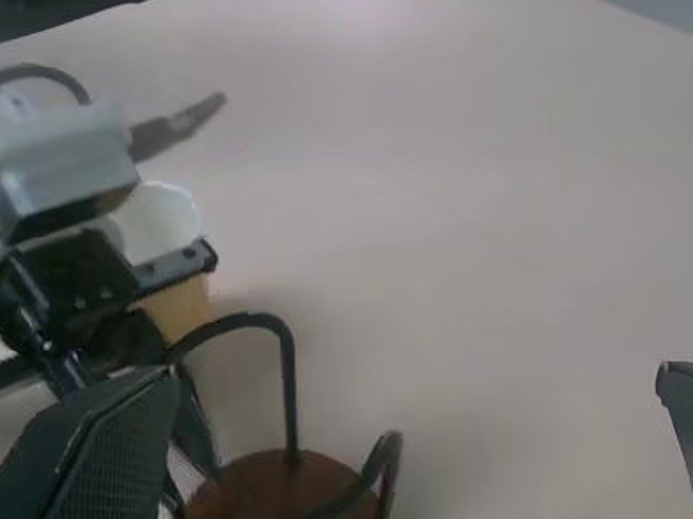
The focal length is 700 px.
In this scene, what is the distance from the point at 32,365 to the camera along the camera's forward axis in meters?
0.262

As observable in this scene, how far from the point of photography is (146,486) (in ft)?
0.283

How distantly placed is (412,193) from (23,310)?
32.1 cm

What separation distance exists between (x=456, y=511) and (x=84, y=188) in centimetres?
22.6

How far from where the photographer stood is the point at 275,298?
436 mm

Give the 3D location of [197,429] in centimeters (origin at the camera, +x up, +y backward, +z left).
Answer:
(-7.5, -30.2, 6.5)

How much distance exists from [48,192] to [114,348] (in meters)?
0.072

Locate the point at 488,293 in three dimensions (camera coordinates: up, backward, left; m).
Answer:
(-0.022, -0.442, -0.089)

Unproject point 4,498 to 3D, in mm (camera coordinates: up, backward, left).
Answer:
(-23, -64, 32)

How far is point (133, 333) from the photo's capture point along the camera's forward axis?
10.49 inches

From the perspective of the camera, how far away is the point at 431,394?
14.97 inches

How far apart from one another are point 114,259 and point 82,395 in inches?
7.29

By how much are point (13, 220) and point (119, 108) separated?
0.048 m

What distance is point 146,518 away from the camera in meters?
0.086

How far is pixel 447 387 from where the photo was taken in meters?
0.385

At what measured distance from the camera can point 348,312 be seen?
0.427 m

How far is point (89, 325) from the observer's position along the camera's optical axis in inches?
9.87
